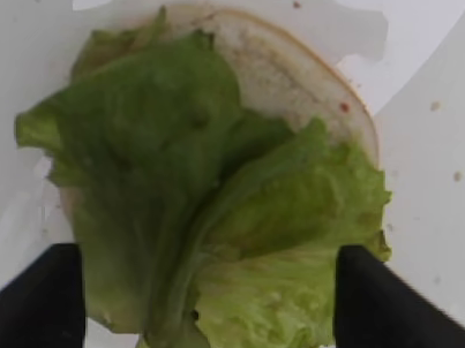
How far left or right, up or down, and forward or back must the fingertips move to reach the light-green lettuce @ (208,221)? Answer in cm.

left 0.0 / up 0.8 / forward 1.5

